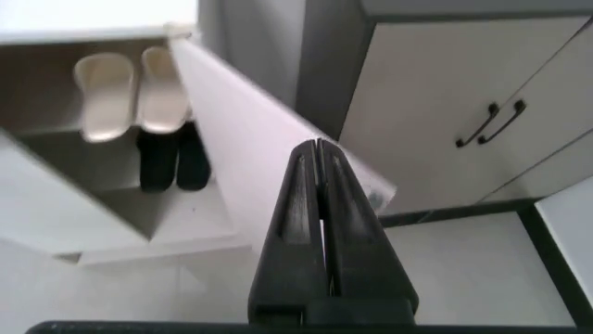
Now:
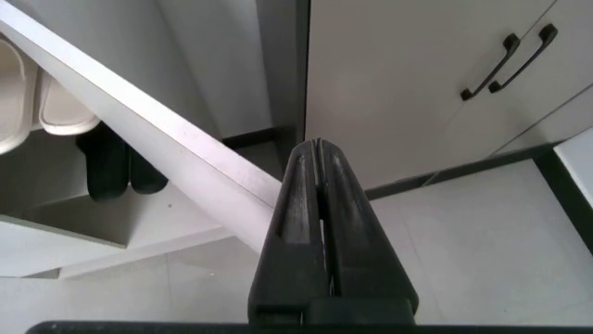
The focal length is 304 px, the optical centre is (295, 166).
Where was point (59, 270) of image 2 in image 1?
[80, 255]
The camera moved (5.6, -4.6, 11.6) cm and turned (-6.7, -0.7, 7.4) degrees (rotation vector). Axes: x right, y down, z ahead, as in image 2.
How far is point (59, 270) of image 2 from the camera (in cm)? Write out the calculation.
In image 1: (80, 255)
Lens distortion: small
With the camera's turn undone = (80, 255) rotated by (6.7, 0.7, -7.4) degrees = (103, 242)
Disparity in x = 103 - 59 = 44 px
Pixels from centre = 103 - 295 = -192 px
Depth = (focal length · move right - pixels from centre · move ahead) / disparity = (304 · 5.6 - (-192) · 11.6) / 44 = (1702.4 - (-2227.2)) / 44 = 3929.6 / 44 = 89.3 cm
